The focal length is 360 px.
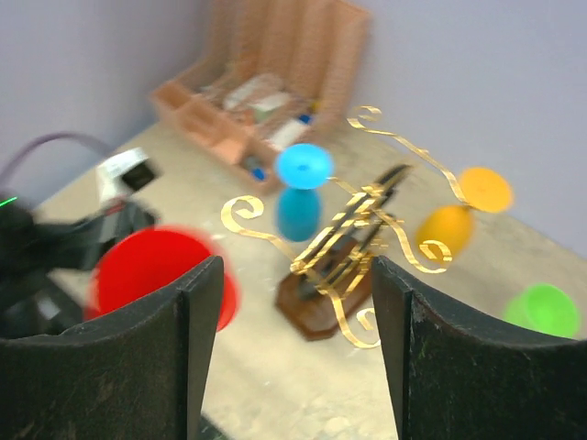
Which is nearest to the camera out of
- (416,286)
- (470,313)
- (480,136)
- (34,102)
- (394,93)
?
(470,313)

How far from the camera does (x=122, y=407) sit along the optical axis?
6.7 centimetres

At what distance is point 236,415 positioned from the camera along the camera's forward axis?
575mm

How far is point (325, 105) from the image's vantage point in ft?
2.608

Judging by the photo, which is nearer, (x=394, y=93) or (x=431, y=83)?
(x=431, y=83)

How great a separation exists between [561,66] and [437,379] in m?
0.686

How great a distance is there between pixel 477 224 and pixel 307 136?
1.400ft

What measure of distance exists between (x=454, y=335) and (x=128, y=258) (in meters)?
0.201

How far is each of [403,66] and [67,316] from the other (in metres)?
0.793

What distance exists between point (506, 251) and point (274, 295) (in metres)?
0.506

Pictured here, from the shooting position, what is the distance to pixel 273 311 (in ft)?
2.177

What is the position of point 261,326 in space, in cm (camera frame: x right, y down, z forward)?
(-6.8, 18.3, 64.7)

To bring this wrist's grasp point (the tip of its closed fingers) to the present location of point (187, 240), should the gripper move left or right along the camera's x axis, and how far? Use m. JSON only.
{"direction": "left", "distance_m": 0.069}

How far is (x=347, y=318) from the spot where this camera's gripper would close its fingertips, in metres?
0.549

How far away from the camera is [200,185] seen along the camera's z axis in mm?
786

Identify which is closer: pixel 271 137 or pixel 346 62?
pixel 346 62

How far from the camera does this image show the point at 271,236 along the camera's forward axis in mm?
734

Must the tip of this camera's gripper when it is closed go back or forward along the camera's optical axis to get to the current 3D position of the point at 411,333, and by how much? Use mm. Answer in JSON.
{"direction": "back", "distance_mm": 51}

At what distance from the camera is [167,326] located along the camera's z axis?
87mm

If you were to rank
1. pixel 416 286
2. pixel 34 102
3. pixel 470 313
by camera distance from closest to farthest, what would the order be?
1. pixel 470 313
2. pixel 416 286
3. pixel 34 102

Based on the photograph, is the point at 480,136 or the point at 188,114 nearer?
the point at 480,136

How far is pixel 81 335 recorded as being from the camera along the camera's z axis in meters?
0.072

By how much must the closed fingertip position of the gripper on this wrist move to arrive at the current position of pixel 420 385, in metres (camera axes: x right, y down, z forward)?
(0.032, 0.025, -0.058)

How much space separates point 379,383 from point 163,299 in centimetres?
60.1

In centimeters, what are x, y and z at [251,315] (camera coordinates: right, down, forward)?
(-8.7, 16.6, 65.6)

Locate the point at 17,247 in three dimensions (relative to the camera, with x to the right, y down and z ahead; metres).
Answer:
(-0.277, 0.023, 0.349)

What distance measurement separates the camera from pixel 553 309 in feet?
1.761
